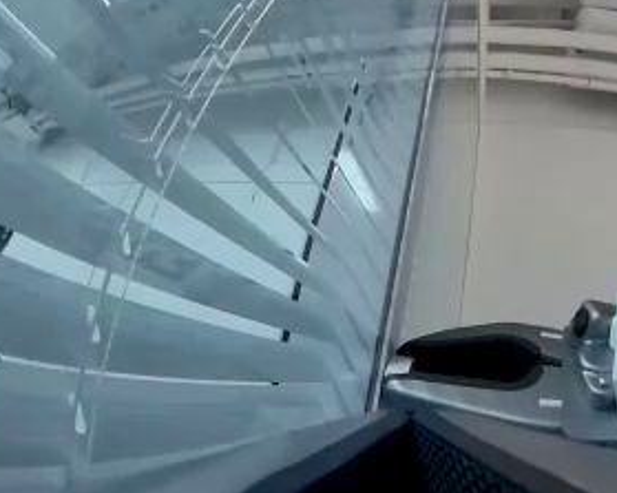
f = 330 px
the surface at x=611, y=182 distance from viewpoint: 1.21 m
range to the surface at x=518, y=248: 1.29 m
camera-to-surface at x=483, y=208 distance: 1.41 m
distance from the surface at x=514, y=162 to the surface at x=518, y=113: 0.36 m
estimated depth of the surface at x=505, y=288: 1.26 m
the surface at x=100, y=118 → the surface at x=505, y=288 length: 1.48 m
